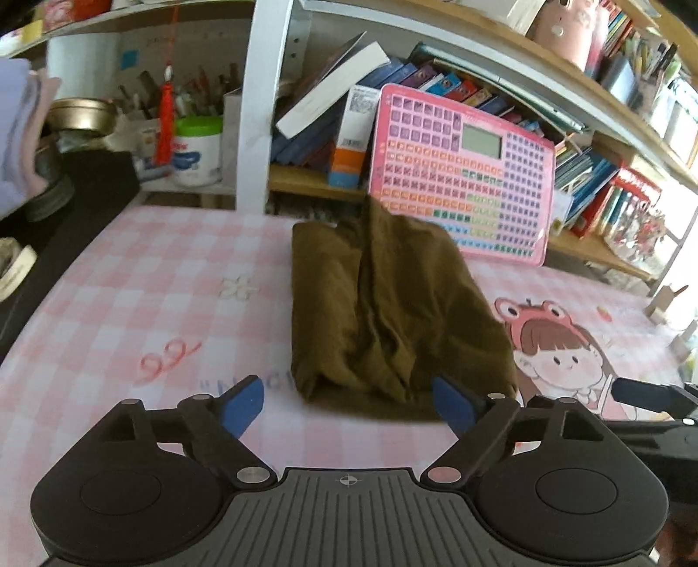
- sensor-to-spot at (323,128) distance: 41.0 centimetres
- d_depth(the spot at (567,245), the spot at (154,291)): 22.9 centimetres
- viewer distance to the spot at (265,63): 28.7 centimetres
- distance from camera to the spot at (283,152): 43.9 centimetres
- measured distance the spot at (567,245) to the spot at (283,152): 51.3 centimetres
- Euclidean the spot at (618,322)–the spot at (265,63): 64.0 centimetres
- camera range to the spot at (618,322): 41.5 centimetres
- the spot at (196,193) depth (from camera): 44.7 centimetres
